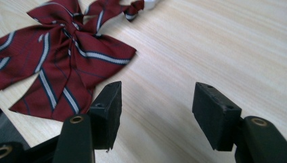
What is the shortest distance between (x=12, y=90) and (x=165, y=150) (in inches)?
6.18

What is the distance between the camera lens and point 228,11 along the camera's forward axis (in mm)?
150

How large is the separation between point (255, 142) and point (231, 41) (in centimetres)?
11.2

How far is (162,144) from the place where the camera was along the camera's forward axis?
11.4 cm

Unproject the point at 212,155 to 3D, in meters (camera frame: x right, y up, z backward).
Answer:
(0.051, -0.054, -0.108)

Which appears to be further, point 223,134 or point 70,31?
point 70,31

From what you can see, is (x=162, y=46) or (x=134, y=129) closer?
(x=134, y=129)

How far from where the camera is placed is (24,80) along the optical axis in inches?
5.83

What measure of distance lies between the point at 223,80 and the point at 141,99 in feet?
0.23

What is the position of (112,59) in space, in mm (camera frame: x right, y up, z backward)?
(-28, 20, -137)

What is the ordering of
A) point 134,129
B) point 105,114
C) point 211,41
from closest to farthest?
point 105,114 < point 134,129 < point 211,41

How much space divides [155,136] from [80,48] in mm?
107

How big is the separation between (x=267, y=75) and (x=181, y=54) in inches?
2.86

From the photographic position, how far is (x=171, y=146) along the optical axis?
113 mm

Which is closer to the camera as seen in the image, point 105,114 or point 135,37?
point 105,114

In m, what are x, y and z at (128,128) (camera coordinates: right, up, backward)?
(-0.012, -0.039, -0.121)

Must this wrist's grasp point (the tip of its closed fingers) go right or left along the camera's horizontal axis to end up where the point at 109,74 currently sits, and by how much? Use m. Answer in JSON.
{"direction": "left", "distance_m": 0.040}

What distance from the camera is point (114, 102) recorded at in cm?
7.7

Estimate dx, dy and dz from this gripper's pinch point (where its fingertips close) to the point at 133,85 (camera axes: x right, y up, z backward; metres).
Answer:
(-0.018, 0.003, -0.021)

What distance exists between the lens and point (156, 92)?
129mm

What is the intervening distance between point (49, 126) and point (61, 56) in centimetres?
6.7

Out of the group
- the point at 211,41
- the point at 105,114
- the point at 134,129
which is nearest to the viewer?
the point at 105,114

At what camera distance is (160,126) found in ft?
0.39

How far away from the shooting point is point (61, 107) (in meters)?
0.13

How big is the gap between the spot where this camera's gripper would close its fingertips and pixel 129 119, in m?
0.03

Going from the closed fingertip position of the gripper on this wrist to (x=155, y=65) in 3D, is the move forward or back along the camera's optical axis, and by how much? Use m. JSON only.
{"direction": "forward", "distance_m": 0.026}

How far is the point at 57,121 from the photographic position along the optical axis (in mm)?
130
